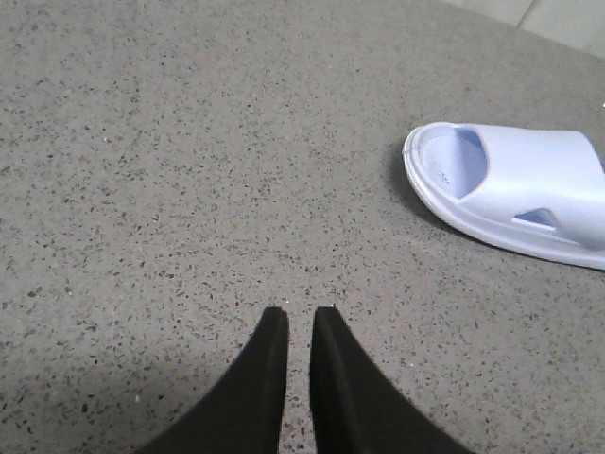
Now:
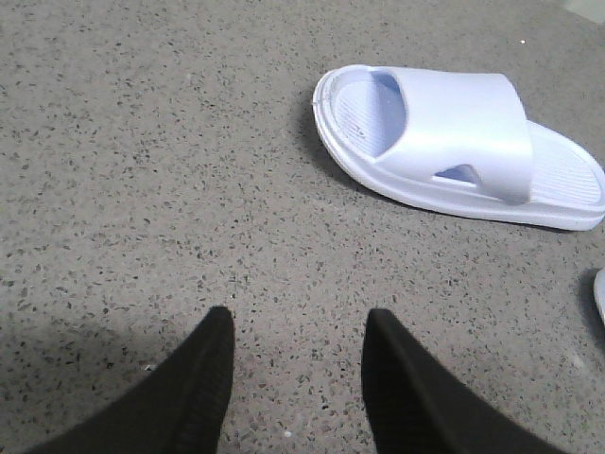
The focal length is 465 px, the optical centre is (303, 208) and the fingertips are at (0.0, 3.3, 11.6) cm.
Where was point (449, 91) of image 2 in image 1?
[528, 144]
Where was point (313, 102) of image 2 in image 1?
[403, 151]
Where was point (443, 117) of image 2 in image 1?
[523, 167]
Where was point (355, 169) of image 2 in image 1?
[441, 209]
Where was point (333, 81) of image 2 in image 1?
[421, 135]
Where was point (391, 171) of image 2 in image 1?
[474, 212]
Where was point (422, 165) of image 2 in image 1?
[502, 206]
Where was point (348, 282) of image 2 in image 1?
[433, 305]
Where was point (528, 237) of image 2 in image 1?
out of view
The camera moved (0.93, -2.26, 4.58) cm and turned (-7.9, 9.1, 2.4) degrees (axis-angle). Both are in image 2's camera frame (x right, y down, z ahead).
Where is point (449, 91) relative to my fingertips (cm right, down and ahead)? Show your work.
In image 1: (528, 144)
Lens distortion: small
Without the rotation = (528, 144) rotated by (7.9, -9.1, -2.4) degrees = (444, 75)
Shift in y = 75 - 91 = -16 px
Pixels from centre = 75 - 208 = -133 px
Depth = (focal length × move down - pixels from centre × move ahead) / shift = (465 × (-2.26) - (-133) × 4.58) / (-16) = (-1050.9 - (-609.14)) / (-16) = -441.76 / (-16) = 27.6 cm
Right of the camera = (x - centre x) × depth / focal length = (449 - 303) × 27.6 / 465 = 8.7 cm
Down from the camera = (y - centre y) × depth / focal length = (91 - 208) × 27.6 / 465 = -6.9 cm
Offset = (right, down, depth) - fingertips = (8.7, -6.9, 27.6) - (0.0, 3.3, 11.6) = (8.7, -10.2, 16.0) cm
Is that point where the fingertips would close? no
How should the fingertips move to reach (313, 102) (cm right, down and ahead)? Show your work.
In image 1: (403, 151)
Lens distortion: small
Without the rotation = (403, 151) rotated by (7.9, -9.1, -2.4) degrees = (325, 84)
Shift in y = 84 - 102 = -18 px
Pixels from centre = 84 - 208 = -124 px
Depth = (focal length × move down - pixels from centre × move ahead) / shift = (465 × (-2.26) - (-124) × 4.58) / (-18) = (-1050.9 - (-567.92)) / (-18) = -482.98 / (-18) = 26.8 cm
Right of the camera = (x - centre x) × depth / focal length = (313 - 303) × 26.8 / 465 = 0.6 cm
Down from the camera = (y - centre y) × depth / focal length = (102 - 208) × 26.8 / 465 = -6.1 cm
Offset = (right, down, depth) - fingertips = (0.6, -6.1, 26.8) - (0.0, 3.3, 11.6) = (0.6, -9.4, 15.2) cm
Is that point where the fingertips would close? no
